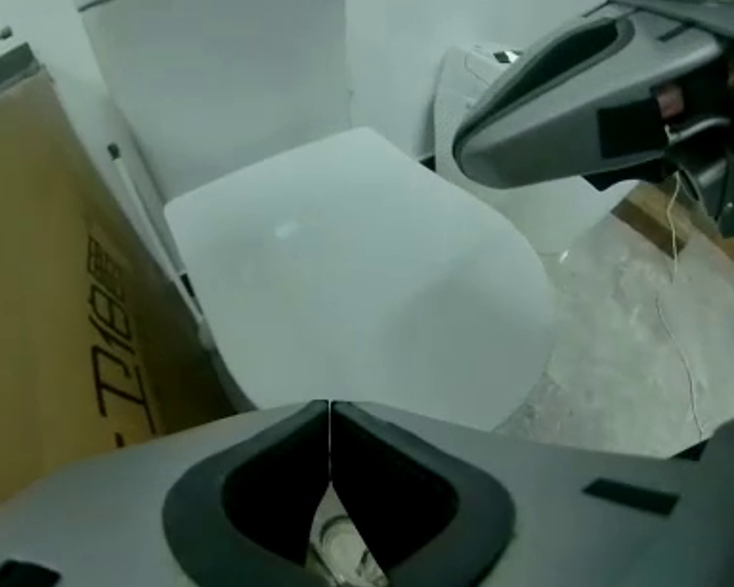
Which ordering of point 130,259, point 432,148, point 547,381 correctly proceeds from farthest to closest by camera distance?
1. point 432,148
2. point 547,381
3. point 130,259

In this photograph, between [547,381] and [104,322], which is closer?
[104,322]

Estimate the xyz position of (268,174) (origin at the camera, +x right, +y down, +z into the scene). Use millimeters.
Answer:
(-127, -155, 340)

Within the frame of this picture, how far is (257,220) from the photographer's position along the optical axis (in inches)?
11.74

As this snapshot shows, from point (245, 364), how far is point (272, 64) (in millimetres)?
370

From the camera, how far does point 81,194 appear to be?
0.255 meters

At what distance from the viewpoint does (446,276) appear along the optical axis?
279 mm

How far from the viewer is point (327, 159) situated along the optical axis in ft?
1.189

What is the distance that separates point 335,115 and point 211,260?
312 millimetres

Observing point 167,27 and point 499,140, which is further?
point 167,27

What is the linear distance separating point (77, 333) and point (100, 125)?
42.8 cm

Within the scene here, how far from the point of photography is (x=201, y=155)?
31.7 centimetres

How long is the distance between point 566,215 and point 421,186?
61.7 cm

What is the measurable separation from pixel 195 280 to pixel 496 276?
29.8 centimetres

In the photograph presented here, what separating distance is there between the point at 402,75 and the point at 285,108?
0.511 meters

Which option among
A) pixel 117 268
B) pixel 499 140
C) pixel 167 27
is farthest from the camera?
pixel 117 268

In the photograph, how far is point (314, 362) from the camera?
22.6cm

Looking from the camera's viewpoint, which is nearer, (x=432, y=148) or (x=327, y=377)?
(x=327, y=377)

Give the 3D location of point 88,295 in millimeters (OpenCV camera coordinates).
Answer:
(-260, 9, 200)

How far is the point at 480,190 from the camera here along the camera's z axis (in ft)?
2.743

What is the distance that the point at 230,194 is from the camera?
0.317 m

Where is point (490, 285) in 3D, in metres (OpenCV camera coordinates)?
(0.120, -0.006, 0.275)

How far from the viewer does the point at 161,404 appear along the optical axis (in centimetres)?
24.3
